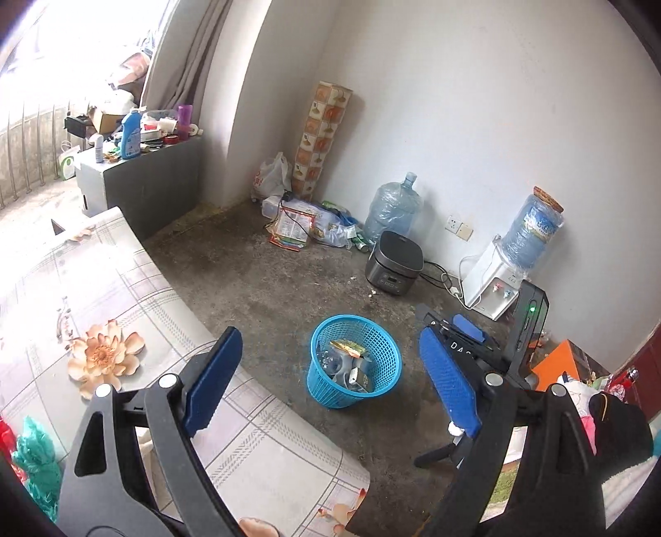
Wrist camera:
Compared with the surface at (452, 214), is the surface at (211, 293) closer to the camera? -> yes
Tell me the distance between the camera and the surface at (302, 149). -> approx. 1.38 m
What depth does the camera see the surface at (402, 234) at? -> approx. 1.37 m
